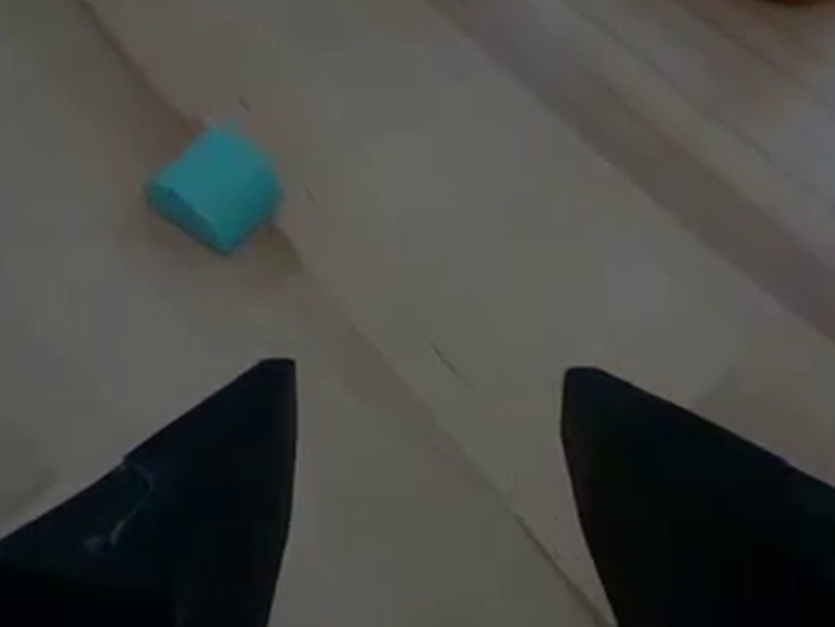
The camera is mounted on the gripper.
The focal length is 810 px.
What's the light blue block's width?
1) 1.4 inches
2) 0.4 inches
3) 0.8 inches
1) 1.4 inches
